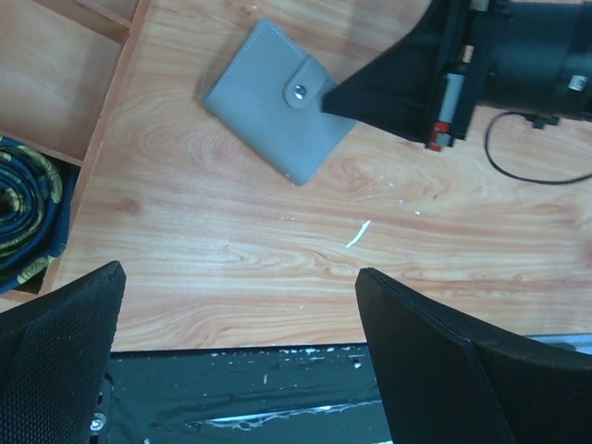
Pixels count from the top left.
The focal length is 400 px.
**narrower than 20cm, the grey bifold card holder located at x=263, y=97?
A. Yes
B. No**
A

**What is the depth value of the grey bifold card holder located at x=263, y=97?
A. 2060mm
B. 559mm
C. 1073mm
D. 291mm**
D

